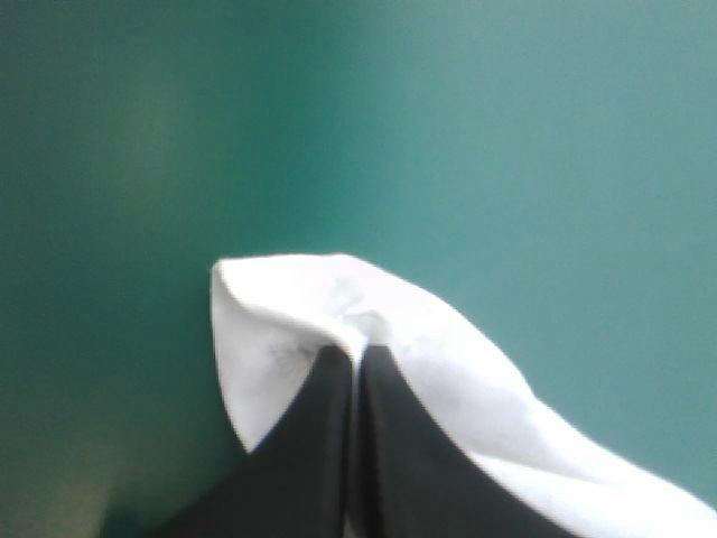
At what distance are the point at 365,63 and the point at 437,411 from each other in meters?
0.078

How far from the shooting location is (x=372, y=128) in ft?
0.408

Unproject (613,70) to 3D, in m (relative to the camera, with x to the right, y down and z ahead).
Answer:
(0.059, -0.039, 0.128)

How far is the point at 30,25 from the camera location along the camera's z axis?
129 mm

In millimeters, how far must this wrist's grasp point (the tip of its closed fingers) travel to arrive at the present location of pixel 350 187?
43

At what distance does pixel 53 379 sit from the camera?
4.37 inches

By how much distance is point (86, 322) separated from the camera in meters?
0.114

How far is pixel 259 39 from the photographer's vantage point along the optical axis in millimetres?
129

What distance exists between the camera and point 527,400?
111 millimetres

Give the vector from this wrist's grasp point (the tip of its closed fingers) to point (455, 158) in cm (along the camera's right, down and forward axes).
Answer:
(2.1, -5.0, 0.3)

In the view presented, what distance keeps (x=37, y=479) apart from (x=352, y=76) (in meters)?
0.105

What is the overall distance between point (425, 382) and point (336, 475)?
0.145 feet

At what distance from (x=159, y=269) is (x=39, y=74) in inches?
2.11

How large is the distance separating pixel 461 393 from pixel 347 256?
0.036m

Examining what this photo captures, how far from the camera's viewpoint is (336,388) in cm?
9.6

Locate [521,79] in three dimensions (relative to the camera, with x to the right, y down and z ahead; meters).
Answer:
(0.038, -0.037, 0.127)

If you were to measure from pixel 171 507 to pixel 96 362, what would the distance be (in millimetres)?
32

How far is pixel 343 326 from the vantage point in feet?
0.376

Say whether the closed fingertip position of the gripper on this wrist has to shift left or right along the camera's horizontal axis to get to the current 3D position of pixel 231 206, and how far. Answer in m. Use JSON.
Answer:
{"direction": "left", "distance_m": 0.028}

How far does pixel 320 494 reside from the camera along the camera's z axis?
6.7 cm

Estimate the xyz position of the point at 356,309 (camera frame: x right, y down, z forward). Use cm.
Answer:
(0.1, 1.4, 11.5)
